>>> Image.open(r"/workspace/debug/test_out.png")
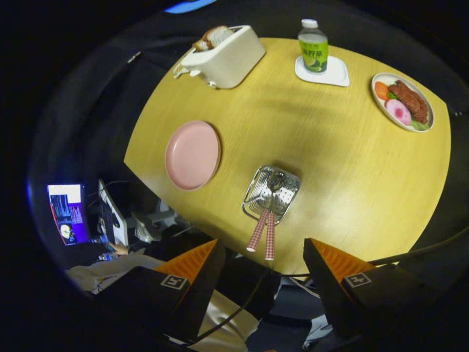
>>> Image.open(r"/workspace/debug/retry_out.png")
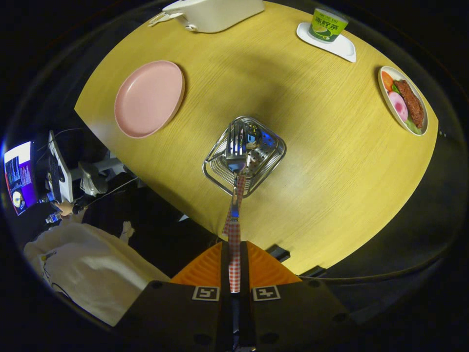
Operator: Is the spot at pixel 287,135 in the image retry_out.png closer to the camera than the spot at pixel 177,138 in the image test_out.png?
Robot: Yes.
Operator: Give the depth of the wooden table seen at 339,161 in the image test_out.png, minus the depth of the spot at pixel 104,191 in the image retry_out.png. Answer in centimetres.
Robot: -43.7 cm.
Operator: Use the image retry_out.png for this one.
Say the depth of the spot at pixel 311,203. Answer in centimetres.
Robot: 28.3 cm.
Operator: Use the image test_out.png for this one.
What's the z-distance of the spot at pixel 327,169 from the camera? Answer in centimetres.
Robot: 28.7 cm.
